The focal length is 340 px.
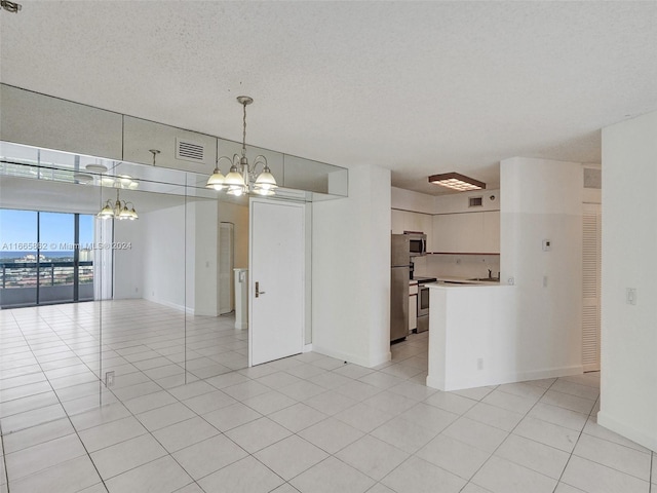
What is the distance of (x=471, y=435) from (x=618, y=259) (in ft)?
6.65

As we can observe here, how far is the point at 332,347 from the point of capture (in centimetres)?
505

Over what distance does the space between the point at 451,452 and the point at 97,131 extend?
390 centimetres

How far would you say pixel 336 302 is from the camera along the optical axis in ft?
16.4

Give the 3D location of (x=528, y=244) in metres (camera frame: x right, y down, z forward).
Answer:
(2.44, -0.02, 4.16)

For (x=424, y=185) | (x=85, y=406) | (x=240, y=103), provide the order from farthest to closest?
(x=424, y=185) → (x=85, y=406) → (x=240, y=103)

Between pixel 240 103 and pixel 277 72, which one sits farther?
pixel 240 103

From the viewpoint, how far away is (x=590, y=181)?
176 inches

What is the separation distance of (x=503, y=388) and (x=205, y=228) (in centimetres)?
420

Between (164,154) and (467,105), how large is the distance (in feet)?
8.99

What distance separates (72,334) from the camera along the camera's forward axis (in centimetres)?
369

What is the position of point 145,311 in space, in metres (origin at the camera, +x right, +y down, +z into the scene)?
(-2.19, 0.78, 4.06)

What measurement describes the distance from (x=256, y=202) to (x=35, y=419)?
10.1ft

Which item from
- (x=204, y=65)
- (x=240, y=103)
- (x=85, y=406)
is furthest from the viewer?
(x=85, y=406)

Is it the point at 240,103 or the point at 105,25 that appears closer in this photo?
the point at 105,25

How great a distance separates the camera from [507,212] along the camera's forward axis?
13.9 feet

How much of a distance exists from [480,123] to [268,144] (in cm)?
221

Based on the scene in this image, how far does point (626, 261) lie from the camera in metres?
2.96

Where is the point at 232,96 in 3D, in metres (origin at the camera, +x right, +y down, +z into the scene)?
(-0.73, -1.15, 2.60)

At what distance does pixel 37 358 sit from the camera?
343cm

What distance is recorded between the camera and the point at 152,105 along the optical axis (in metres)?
2.80

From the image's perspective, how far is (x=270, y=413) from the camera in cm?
327
